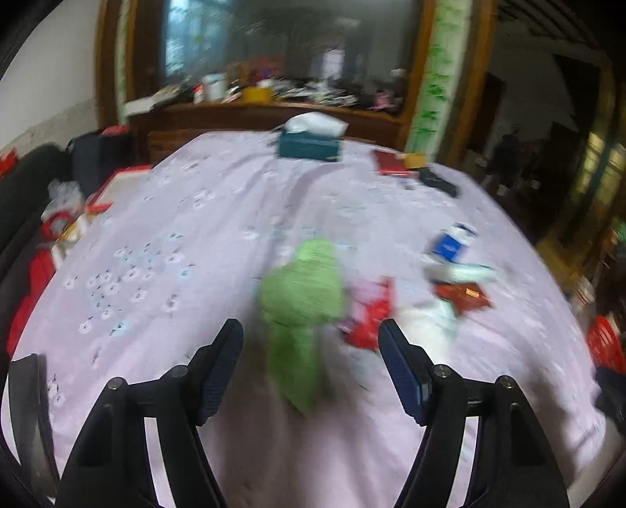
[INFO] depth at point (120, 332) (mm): 177
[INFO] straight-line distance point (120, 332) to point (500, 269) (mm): 539
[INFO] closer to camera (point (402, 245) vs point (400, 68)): point (402, 245)
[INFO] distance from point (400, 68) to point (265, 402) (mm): 1132
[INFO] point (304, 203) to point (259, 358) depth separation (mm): 180
